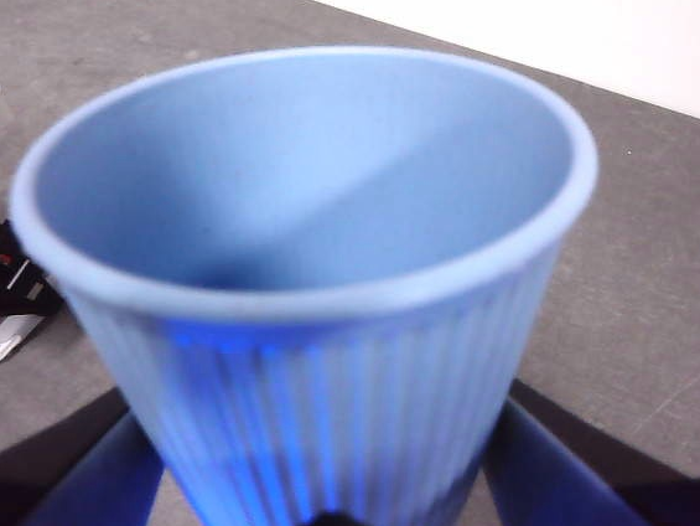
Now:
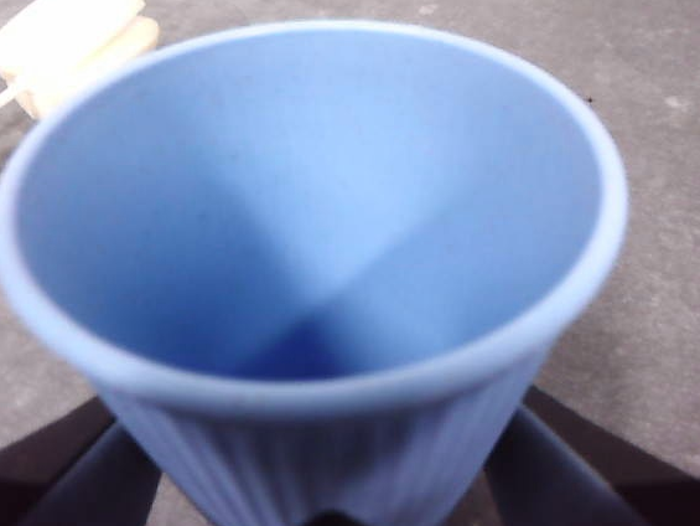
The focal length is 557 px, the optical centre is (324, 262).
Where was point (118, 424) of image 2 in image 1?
on the gripper
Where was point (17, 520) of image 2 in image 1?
on the gripper
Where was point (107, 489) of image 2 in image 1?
on the gripper
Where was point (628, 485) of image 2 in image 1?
on the gripper
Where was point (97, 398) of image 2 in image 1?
on the gripper
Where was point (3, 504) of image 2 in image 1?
on the gripper
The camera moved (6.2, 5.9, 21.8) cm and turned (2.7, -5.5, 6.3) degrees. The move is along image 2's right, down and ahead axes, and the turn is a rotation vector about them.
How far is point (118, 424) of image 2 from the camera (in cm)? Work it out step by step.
In image 1: it moves with the camera, so can't triangulate
Estimated depth ≈ 9.6 cm
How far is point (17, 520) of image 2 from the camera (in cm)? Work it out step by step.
In image 1: it moves with the camera, so can't triangulate
Estimated depth ≈ 7.1 cm
